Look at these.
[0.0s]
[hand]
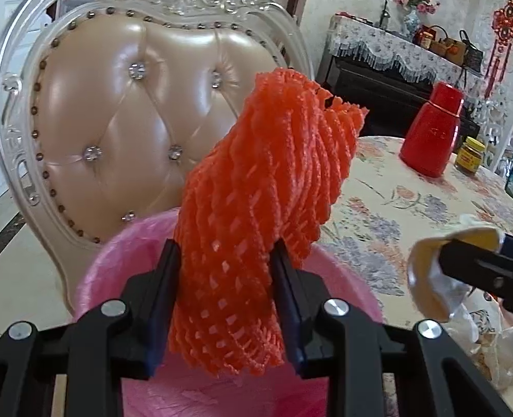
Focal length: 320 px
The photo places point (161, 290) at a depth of 3.4 inches.
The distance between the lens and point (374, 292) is 13.4 inches.
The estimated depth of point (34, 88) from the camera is 11.9 inches.
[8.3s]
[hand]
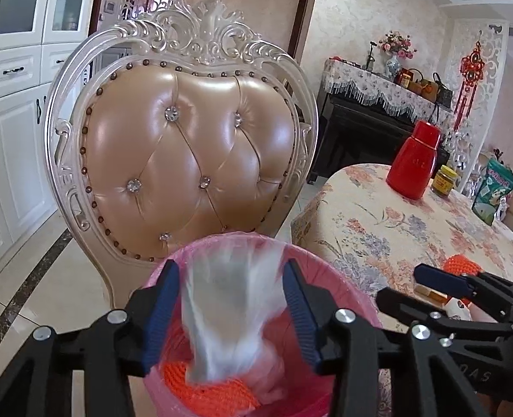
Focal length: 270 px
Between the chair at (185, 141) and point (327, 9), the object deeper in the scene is point (327, 9).
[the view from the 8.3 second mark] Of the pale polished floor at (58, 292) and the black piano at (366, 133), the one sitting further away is the black piano.
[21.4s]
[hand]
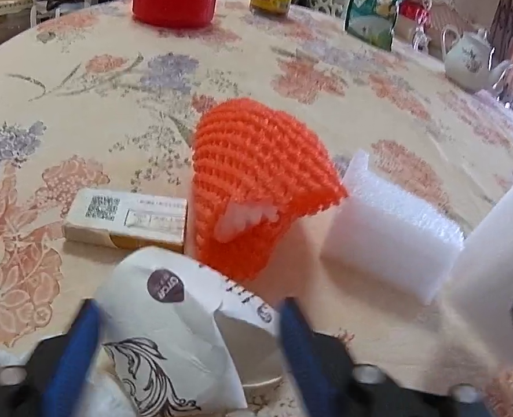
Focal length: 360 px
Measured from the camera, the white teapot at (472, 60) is 27.9 inches away.
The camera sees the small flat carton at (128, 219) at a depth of 7.1 inches.
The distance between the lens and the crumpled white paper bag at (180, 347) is 4.4 inches.
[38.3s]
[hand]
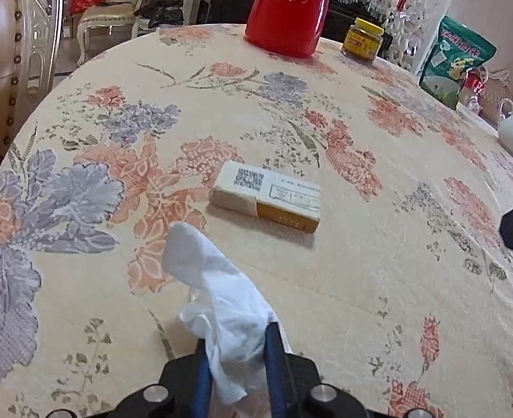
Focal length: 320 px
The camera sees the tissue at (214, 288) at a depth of 4.4 inches.
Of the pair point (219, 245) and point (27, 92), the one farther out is point (27, 92).
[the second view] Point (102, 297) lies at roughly 38.3 inches from the camera.
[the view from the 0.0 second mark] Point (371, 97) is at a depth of 89.2 inches.
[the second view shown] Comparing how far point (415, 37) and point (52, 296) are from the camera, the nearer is point (52, 296).
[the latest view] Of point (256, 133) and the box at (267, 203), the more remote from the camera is point (256, 133).
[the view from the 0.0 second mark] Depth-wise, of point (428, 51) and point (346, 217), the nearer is point (346, 217).
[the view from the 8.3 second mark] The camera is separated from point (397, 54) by 83.7 inches.
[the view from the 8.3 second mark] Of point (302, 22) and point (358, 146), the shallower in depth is point (358, 146).
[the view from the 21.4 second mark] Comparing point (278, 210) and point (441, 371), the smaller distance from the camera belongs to point (278, 210).
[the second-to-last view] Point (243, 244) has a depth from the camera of 6.5 inches.
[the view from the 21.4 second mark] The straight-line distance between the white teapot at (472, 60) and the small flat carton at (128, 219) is 35.0 inches.
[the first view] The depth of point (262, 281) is 3.8 inches.
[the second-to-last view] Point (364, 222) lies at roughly 7.5 inches from the camera.
